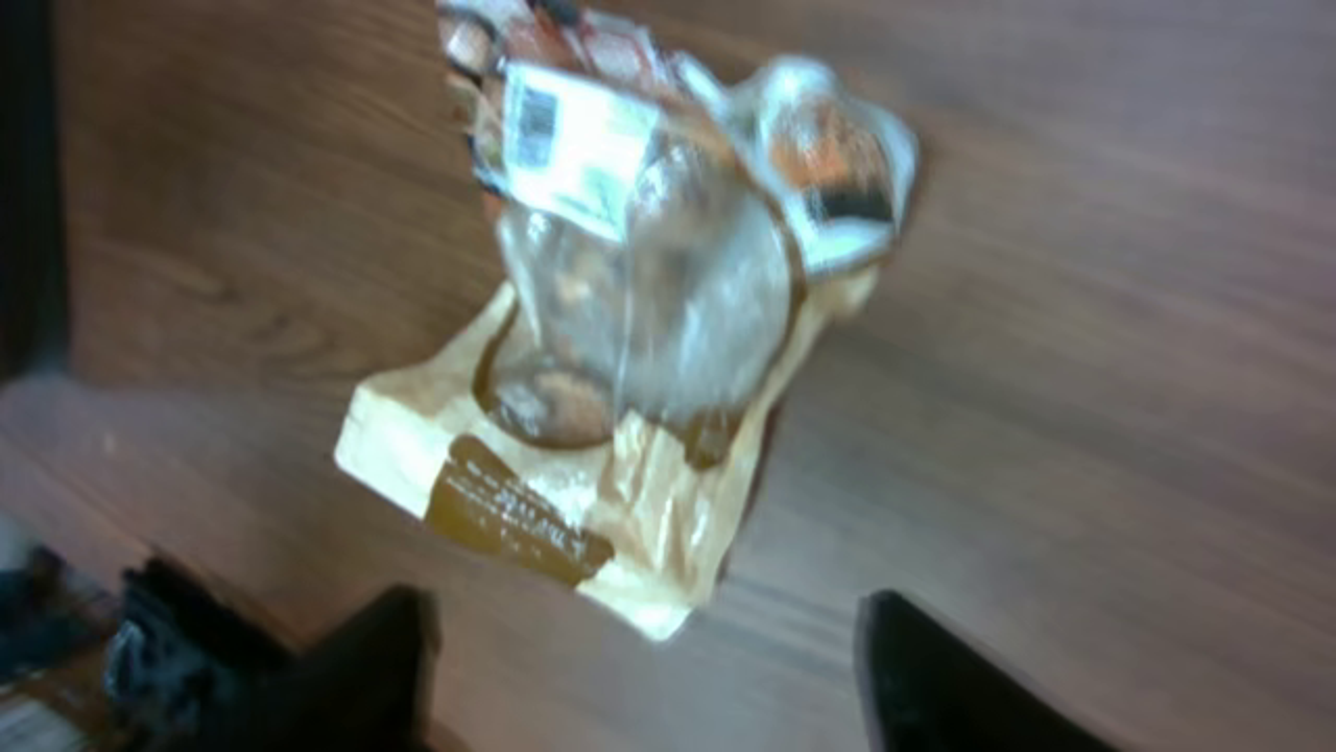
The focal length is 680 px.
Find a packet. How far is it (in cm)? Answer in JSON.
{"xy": [694, 199], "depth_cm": 19.1}
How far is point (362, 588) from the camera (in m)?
0.345
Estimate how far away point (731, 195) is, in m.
0.186
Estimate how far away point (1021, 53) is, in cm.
18.0
